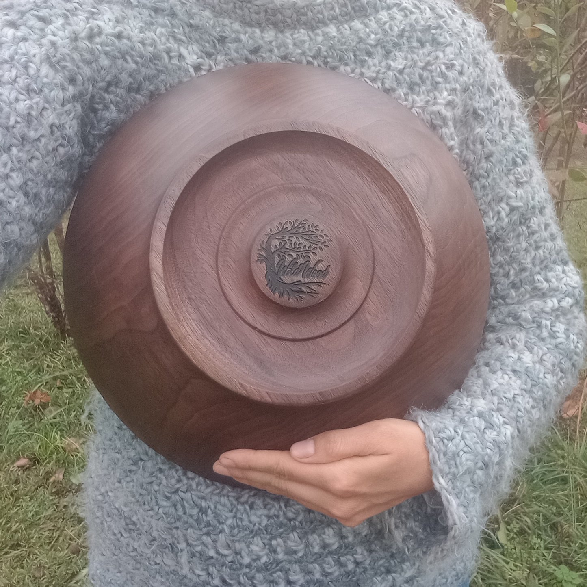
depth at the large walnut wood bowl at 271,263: 27.8 in
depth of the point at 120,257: 27.8 in
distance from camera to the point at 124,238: 27.8 in
